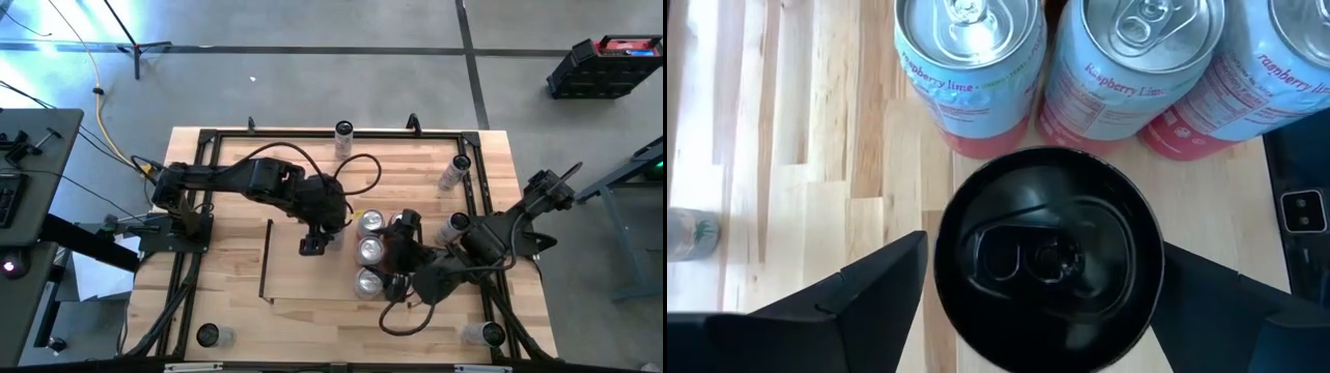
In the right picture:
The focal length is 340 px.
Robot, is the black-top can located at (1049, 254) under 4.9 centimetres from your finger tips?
Yes.
